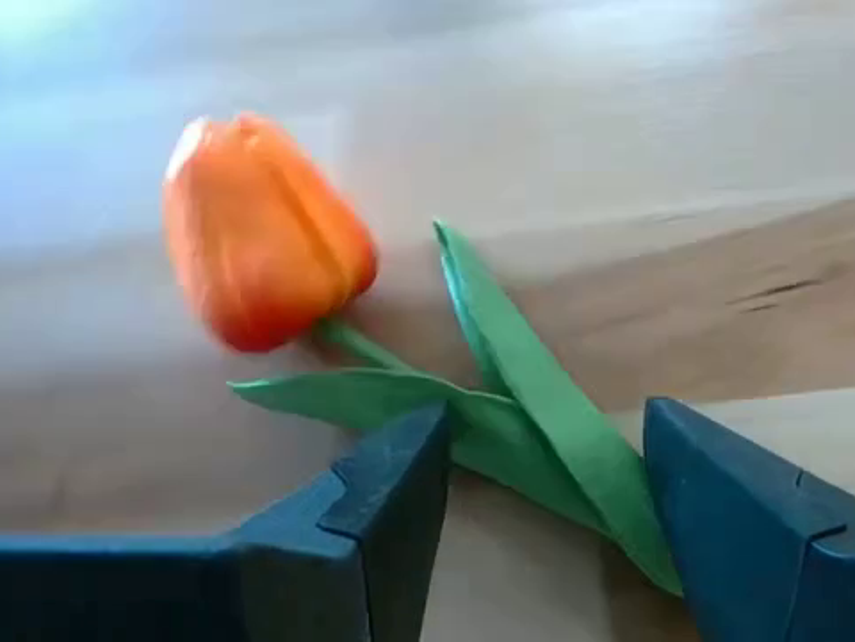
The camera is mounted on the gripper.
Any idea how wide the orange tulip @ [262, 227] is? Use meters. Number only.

0.041

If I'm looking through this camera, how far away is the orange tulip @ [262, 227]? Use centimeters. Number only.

10.6

